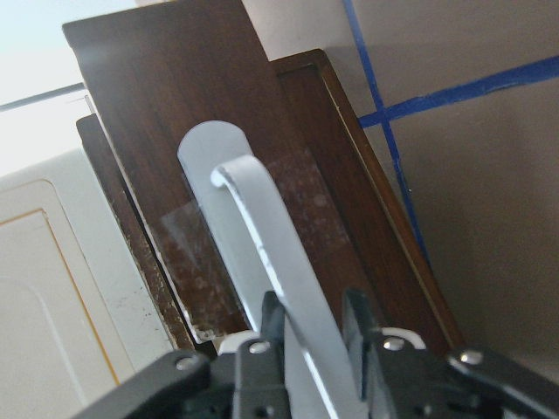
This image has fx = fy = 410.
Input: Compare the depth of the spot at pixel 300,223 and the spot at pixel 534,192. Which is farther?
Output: Probably the spot at pixel 534,192.
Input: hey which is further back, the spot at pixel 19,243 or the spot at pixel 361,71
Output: It's the spot at pixel 361,71.
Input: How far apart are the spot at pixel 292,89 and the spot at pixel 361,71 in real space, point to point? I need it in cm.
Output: About 5.6 centimetres.
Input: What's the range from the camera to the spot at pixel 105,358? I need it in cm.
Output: 26.4 centimetres from the camera.
